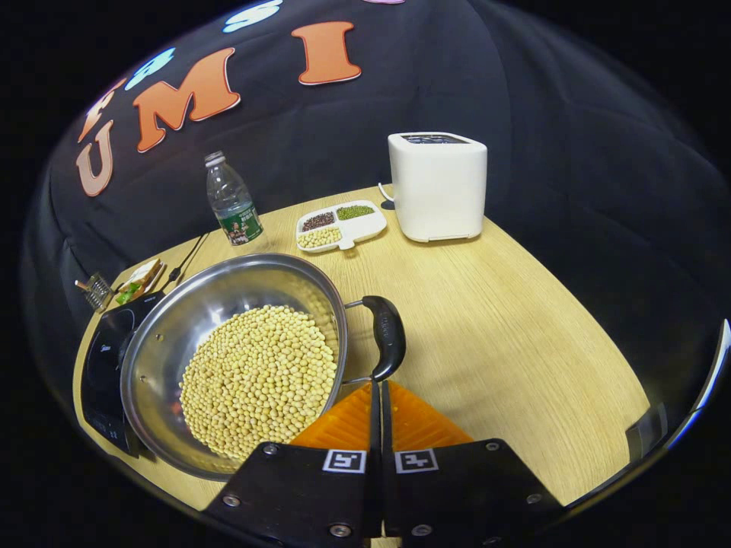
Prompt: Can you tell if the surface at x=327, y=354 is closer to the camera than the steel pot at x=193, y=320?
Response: yes

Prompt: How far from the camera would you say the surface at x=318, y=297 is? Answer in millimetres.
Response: 233 millimetres

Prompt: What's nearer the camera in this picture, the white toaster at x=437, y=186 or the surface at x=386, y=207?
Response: the white toaster at x=437, y=186

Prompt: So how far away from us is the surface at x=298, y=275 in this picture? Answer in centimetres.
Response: 24.8 centimetres

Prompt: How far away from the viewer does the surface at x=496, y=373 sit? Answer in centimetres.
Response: 17.2 centimetres

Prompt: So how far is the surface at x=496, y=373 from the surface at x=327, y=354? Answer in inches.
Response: 6.1 inches

